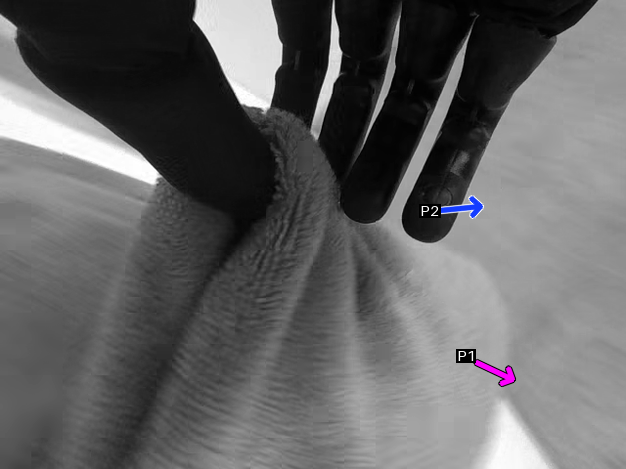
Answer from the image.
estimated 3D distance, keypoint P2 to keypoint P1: 10.1 inches
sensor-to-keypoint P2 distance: 23.4 inches
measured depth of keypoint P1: 21.0 inches
